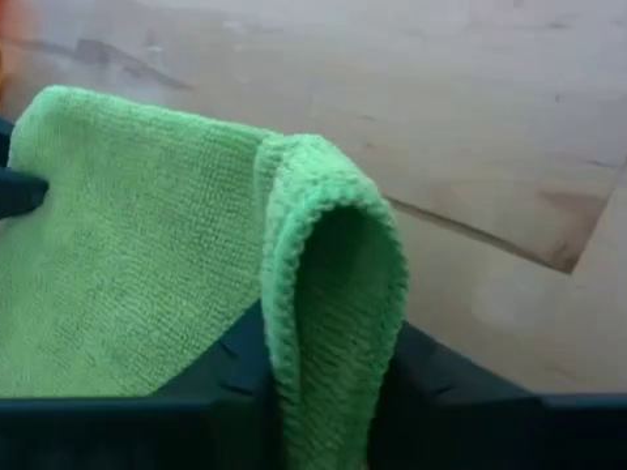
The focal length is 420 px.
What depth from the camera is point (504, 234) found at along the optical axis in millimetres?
97

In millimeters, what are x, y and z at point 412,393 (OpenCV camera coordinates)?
(15, 25, 67)

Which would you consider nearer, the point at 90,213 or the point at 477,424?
the point at 477,424

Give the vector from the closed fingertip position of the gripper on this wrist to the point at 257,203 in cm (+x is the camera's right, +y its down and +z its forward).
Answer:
(-1.7, -2.6, 0.2)

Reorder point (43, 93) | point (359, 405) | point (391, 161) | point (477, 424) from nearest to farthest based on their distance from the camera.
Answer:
point (477, 424), point (359, 405), point (391, 161), point (43, 93)

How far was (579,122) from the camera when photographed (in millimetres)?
94

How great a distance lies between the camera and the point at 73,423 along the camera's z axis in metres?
0.033

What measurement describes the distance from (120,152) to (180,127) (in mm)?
29

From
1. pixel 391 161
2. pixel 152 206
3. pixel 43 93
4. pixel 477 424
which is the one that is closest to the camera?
pixel 477 424

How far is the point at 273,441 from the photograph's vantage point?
0.237 ft

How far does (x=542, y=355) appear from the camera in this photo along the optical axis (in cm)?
9.1

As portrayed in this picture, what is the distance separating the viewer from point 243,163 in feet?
0.384

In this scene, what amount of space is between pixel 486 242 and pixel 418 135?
0.032 metres

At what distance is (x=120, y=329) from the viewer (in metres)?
0.130

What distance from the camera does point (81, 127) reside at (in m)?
0.152

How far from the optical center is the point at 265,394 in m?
0.061

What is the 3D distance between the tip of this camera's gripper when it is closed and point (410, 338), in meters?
0.034

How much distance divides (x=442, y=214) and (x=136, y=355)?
96mm

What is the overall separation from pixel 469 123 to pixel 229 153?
6.3 cm

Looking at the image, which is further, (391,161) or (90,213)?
(90,213)

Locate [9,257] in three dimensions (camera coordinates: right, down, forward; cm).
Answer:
(-12.7, 1.0, 16.6)

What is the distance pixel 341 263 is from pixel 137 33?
0.151 meters

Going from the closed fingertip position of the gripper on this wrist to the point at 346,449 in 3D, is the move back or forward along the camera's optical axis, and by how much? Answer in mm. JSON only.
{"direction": "back", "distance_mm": 29}

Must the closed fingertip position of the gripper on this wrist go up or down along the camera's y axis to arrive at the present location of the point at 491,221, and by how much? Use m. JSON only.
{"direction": "up", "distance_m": 0.021}

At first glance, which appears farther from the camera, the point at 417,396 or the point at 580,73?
the point at 580,73

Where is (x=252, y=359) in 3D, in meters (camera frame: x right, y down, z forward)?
(-0.010, 0.020, 0.068)

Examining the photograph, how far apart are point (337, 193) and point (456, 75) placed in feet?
0.185
